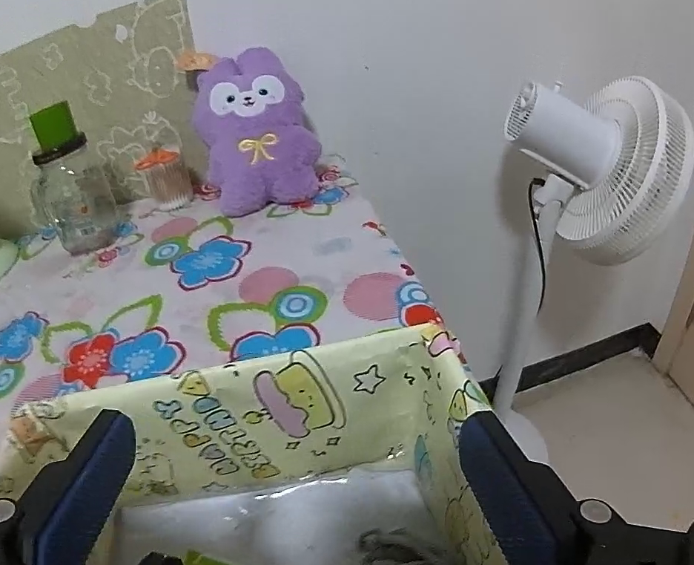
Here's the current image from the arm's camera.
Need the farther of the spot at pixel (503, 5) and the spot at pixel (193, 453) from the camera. spot at pixel (503, 5)
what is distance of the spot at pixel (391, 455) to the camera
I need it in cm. 21.7
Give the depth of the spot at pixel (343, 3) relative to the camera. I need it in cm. 54.0
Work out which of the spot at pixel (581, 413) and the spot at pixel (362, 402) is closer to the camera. spot at pixel (362, 402)
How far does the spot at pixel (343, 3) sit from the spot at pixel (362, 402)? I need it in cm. 55.3
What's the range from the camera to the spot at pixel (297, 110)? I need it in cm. 52.0
